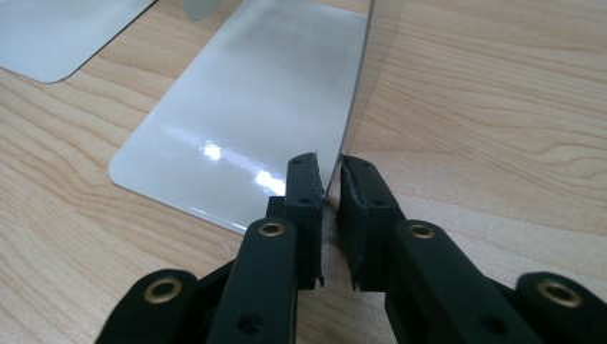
the surface at (82, 214) distance from lens ... 11.3 cm.
the surface at (226, 89) distance from viewpoint ... 14.4 cm.
distance between the surface at (226, 89) and the surface at (430, 171) ... 9.6 cm.
the surface at (566, 252) vs the surface at (536, 59) nearer camera ... The surface at (566, 252).
